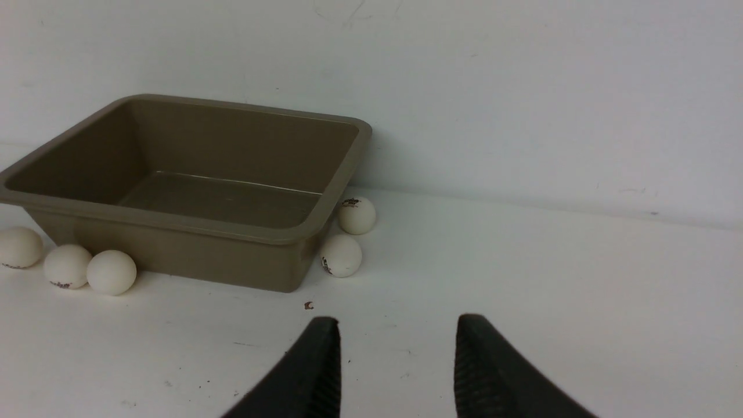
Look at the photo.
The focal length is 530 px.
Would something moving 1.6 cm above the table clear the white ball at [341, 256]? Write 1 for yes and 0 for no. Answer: 0
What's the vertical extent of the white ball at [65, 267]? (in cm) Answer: ~3.8 cm.
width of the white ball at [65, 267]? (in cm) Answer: ~4.0 cm.
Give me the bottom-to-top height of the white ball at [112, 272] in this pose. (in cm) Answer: ~4.2 cm.
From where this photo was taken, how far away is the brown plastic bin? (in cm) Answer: ~63.2 cm.
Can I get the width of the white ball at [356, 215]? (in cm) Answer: ~3.9 cm.
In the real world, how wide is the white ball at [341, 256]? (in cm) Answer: ~4.0 cm.
